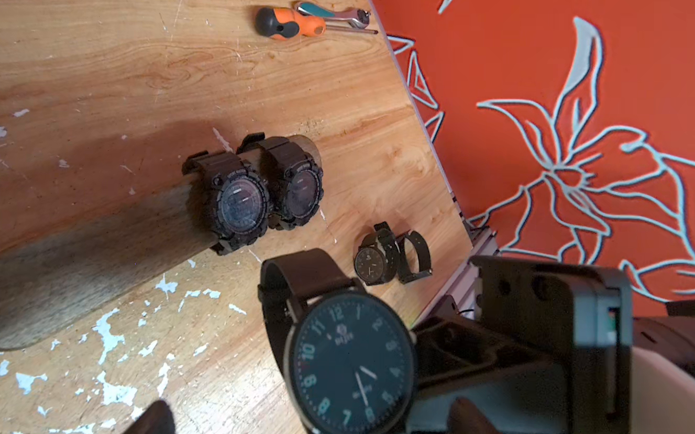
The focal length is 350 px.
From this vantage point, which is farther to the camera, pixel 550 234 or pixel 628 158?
pixel 550 234

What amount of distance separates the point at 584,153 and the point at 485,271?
54.1 centimetres

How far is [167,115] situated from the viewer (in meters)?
0.312

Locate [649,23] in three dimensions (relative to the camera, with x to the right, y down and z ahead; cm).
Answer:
(39.2, -23.9, 51.1)

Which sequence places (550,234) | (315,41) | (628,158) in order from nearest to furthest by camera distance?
(315,41)
(628,158)
(550,234)

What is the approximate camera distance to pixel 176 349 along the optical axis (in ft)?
0.899

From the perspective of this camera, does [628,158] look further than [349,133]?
Yes

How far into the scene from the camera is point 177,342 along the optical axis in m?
0.276

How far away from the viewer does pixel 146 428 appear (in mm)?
76

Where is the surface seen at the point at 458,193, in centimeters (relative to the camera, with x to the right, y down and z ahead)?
(21.6, -4.5, 73.5)

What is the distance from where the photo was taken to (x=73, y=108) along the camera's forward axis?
25.8cm

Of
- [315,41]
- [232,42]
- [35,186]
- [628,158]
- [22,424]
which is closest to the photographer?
[22,424]

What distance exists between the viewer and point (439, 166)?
66.1 cm

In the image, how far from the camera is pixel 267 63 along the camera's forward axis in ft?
1.359

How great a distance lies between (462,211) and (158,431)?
0.719 m

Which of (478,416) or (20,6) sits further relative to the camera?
(20,6)

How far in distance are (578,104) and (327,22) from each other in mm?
400

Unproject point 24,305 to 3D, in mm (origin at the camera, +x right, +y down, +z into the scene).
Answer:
(-158, 41, 155)

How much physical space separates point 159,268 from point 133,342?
90 mm

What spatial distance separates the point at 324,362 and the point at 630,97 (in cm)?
63.2

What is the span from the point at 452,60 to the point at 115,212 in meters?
0.619

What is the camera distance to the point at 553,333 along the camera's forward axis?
0.438ft

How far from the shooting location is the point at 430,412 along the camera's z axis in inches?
4.50
